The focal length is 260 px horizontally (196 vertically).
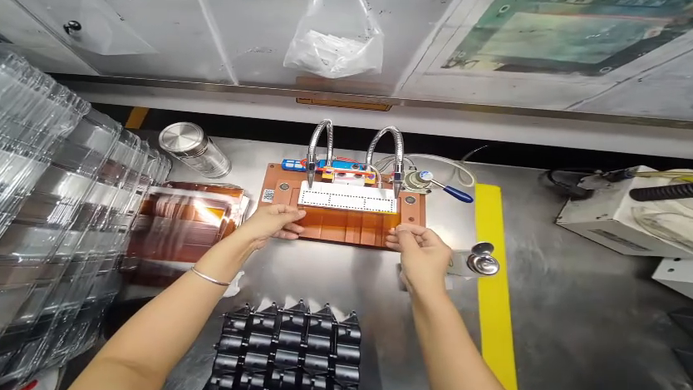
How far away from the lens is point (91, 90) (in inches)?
13.57

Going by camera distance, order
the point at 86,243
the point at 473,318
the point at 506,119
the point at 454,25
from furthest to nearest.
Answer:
the point at 473,318
the point at 506,119
the point at 86,243
the point at 454,25

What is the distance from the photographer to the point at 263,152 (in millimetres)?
610

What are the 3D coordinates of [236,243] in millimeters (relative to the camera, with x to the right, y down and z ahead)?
(-153, 91, 352)

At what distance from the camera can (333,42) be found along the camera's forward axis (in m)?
0.24

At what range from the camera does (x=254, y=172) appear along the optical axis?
0.61 m

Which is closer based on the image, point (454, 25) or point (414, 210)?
point (454, 25)

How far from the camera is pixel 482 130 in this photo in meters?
0.53

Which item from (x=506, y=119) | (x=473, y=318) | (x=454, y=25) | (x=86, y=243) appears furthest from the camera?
(x=473, y=318)

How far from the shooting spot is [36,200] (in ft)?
0.78

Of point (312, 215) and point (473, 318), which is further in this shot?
point (473, 318)

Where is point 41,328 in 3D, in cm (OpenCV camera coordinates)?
(-40.9, 24.4, 29.6)

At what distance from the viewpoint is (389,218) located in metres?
0.51

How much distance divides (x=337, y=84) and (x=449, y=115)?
0.743 ft

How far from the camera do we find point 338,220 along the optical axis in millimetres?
489

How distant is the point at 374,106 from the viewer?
1.371ft

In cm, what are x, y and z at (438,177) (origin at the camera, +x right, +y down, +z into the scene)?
(19.2, -5.3, 63.5)

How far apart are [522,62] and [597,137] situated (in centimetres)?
37.5

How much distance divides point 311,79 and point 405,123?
0.21 meters

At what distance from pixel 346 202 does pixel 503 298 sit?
381 mm

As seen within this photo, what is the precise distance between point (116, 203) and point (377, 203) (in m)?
0.45

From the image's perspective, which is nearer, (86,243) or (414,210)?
(86,243)

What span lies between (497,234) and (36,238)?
0.77 m
